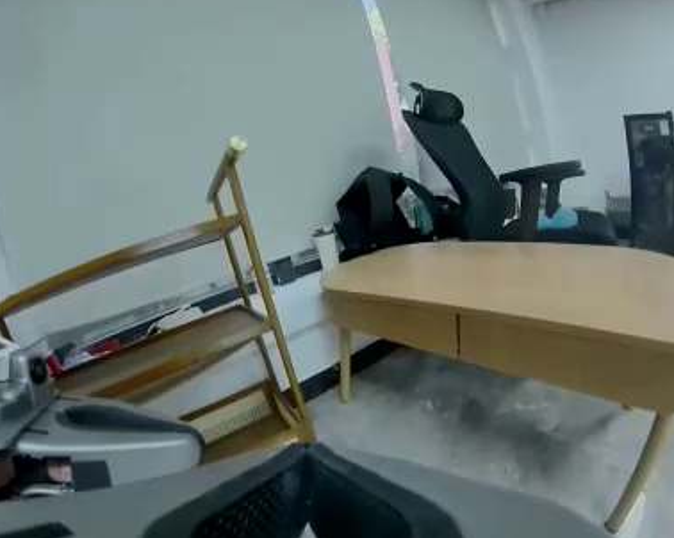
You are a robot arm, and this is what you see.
> Is the office chair located at (446, 159) more remote from the camera than the oval wooden table located at (539, 301)? (yes/no)
Yes.
> Measure how far the surface at (484, 334) and the office chair located at (446, 159) are from each other. Answer in inches. Number only.
30.9
> Looking from the camera, how much further away is the surface at (414, 220) than the surface at (305, 282)? Answer in inches. Number only.
11.6
> What is the distance between the camera and the surface at (387, 374)? Answer in inches. Number only.
39.5
> Tell me whether the surface at (364, 189) is closer to the camera than the surface at (221, 489). (yes/no)
No.
> I need to know which is nearer the camera, the surface at (207, 105) or the surface at (484, 334).
surface at (484, 334)
